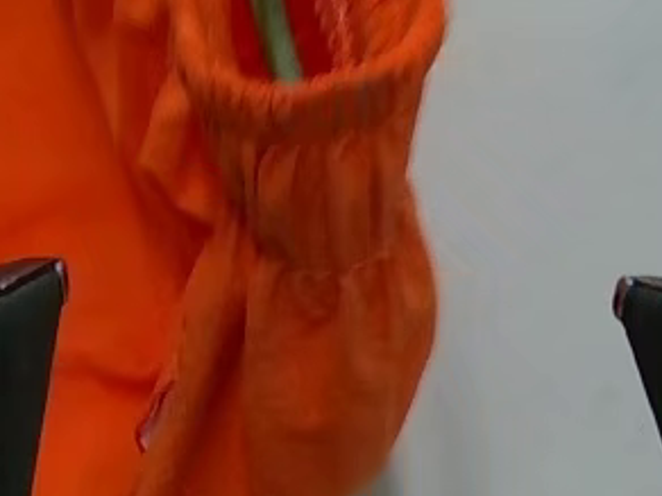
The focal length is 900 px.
farther-by pixel 177,386 vs pixel 26,293: 0.051 meters
pixel 191,370 depth value: 0.137 meters
pixel 53,150 depth from viewpoint: 0.266 meters
farther of pixel 91,245 and pixel 41,386: Pixel 91,245
range to pixel 651,372: 0.100 meters
